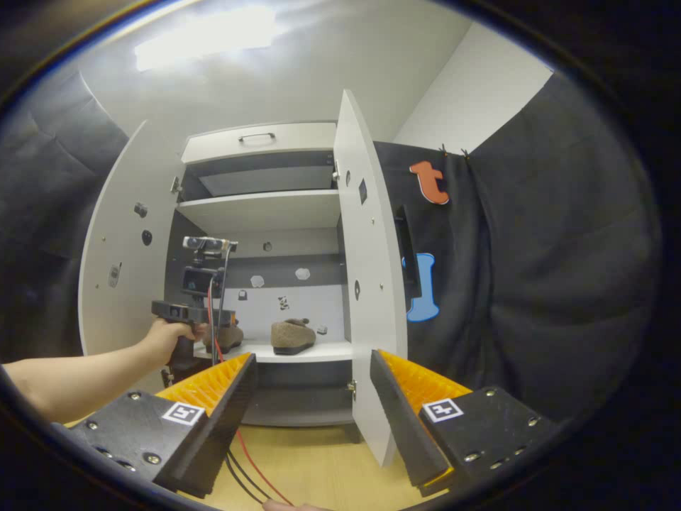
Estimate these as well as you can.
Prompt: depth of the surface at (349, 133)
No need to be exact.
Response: 40 cm

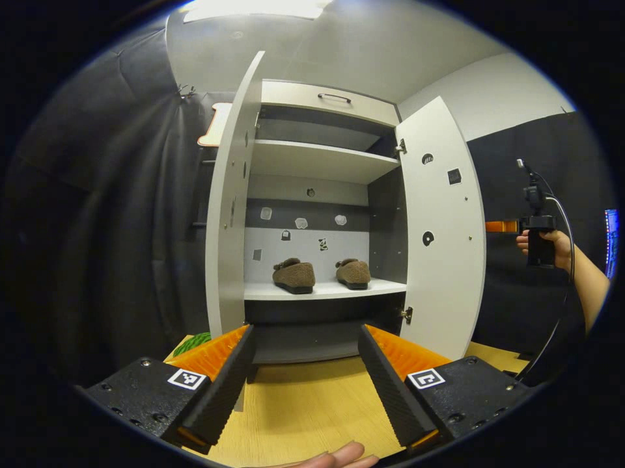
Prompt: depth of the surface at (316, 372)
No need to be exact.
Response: 51 cm

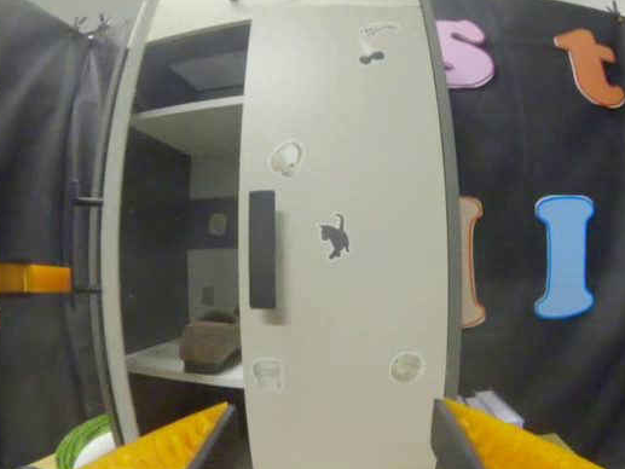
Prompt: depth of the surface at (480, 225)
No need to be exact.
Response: 80 cm

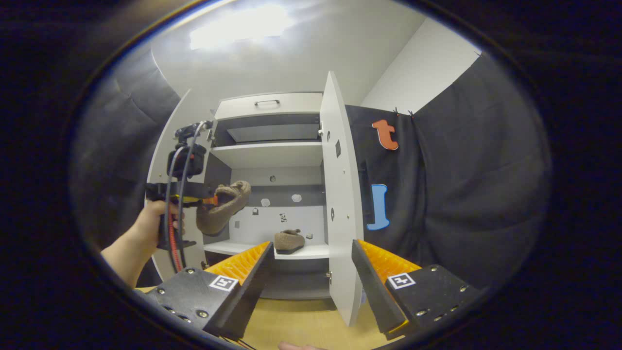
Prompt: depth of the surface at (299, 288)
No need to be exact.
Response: 54 cm

